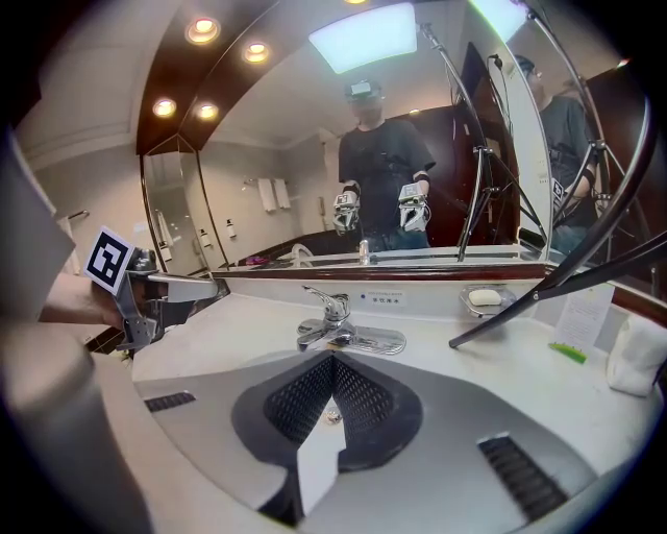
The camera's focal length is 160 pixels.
Q1. Say whether the spot at (213, 247) sits closer to the lens than the faucet near (332, 318) does.
A1. no

Q2. Depth to the spot at (322, 272), please. In cm, please. Leave out the unit.
A2. 42.3

Q3. Which is the closer of the two, the spot at (474, 312) or the spot at (391, 196)?
A3. spot at (474, 312)

Q4. closest to cam between the spot at (461, 184) and the spot at (288, 145)?
A4. spot at (461, 184)

Q5. So how far away from us is the spot at (398, 293) in this picture? In cm, please. Leave out the unit.
A5. 34.2

